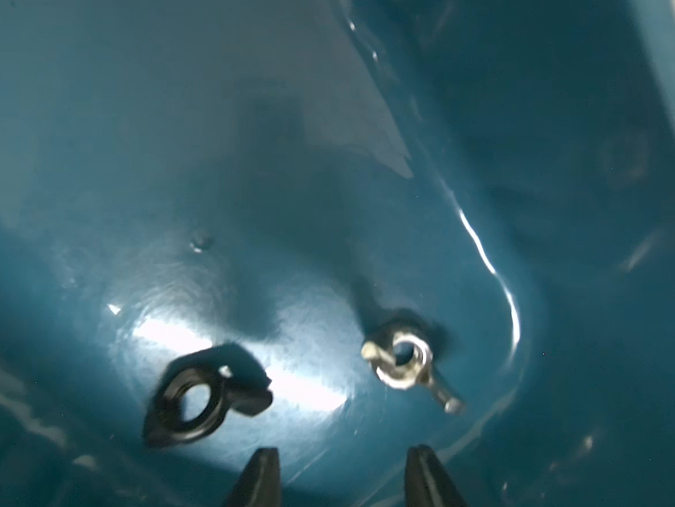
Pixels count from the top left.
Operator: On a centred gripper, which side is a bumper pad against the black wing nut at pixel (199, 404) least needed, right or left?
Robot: right
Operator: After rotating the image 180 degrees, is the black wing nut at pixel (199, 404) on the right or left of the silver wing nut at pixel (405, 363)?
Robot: right
